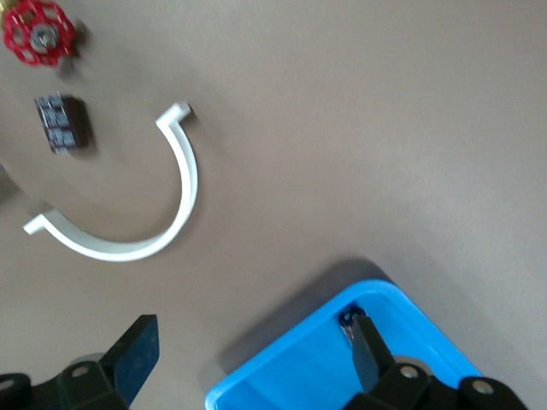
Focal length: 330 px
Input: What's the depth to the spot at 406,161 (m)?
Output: 0.303 metres
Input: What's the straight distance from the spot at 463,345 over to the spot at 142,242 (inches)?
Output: 14.5 inches
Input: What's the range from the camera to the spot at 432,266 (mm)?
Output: 337 millimetres
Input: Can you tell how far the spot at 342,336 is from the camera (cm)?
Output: 36.7 centimetres
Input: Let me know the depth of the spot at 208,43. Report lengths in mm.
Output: 278 millimetres
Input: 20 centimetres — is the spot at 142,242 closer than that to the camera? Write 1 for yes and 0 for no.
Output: 0
